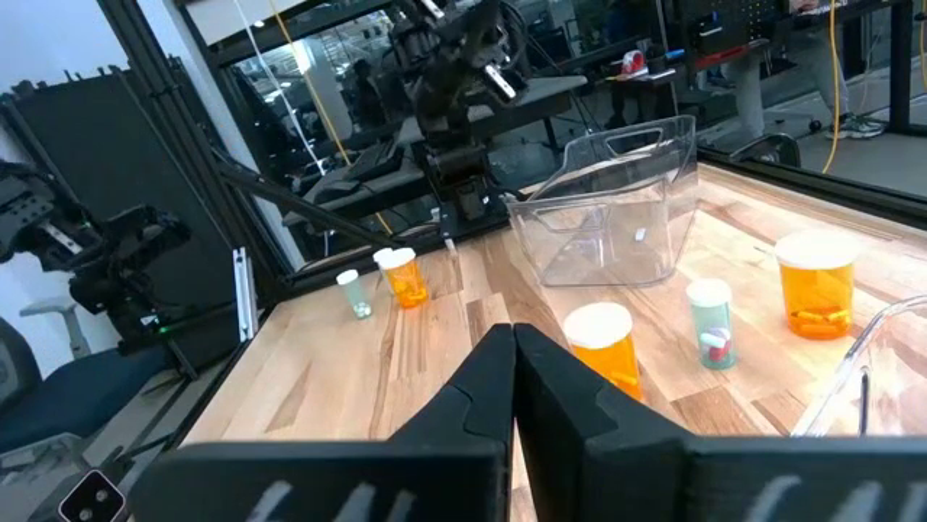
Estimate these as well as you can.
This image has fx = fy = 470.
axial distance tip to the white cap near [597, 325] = 0.186 meters
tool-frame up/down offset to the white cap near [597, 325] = Down 0.097 meters
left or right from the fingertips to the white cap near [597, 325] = Right
